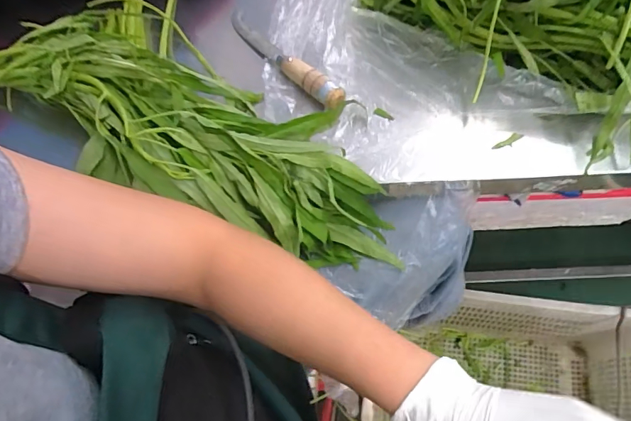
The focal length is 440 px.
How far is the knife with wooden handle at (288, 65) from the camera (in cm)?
50.1
